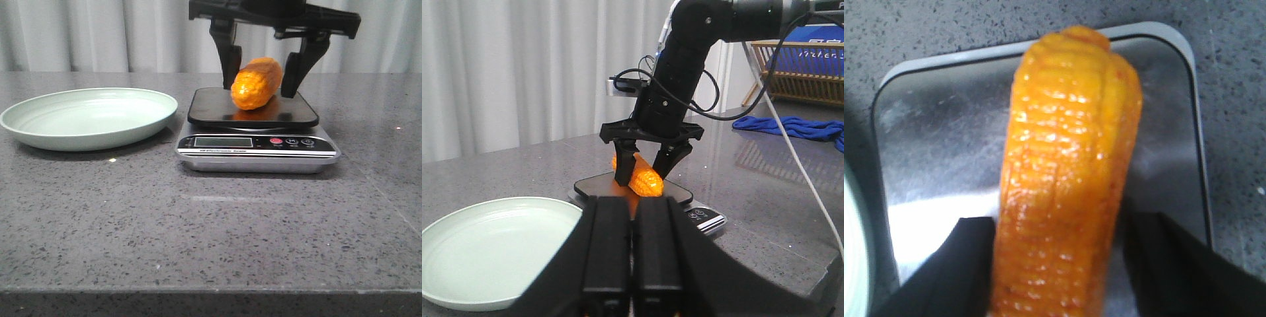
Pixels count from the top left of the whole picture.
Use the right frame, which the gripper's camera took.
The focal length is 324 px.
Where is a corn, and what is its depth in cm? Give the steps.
Pixel: (1067, 165)
Edge pixels: (1002, 167), (1124, 182)
Size in pixels = sqrt((1124 - 1002)^2 + (182 - 167)^2) = 123 px
Physical size: about 3.6 cm
Depth = focal length * physical size / size in pixels = 324 * 3.6 / 123 = 9.5 cm
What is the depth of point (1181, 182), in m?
0.13
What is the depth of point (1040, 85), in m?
0.09
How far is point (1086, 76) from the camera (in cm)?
9.0
